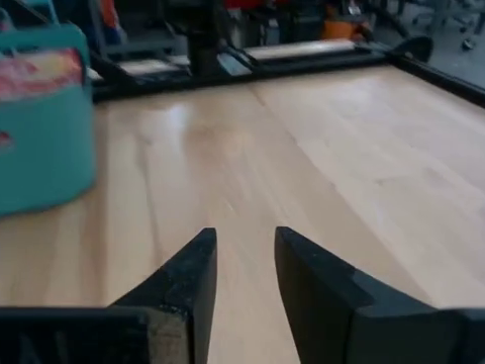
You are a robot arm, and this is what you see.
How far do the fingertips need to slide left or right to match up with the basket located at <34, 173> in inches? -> 6.8 inches to the left.
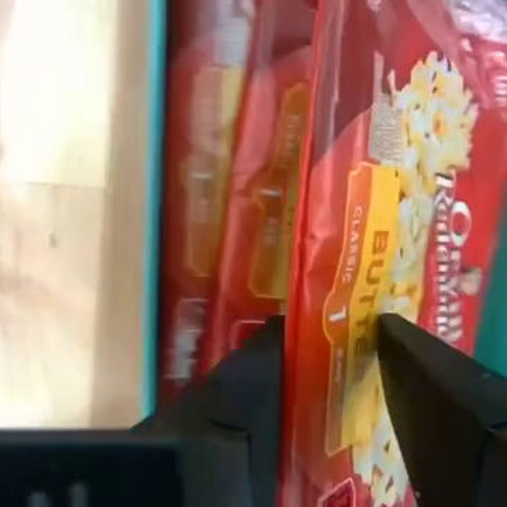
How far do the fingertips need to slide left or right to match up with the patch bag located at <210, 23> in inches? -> 1.3 inches to the left.
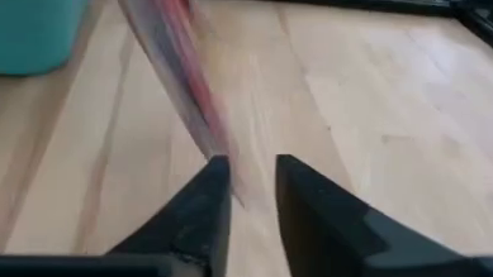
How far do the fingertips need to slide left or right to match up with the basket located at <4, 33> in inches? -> 7.2 inches to the left.
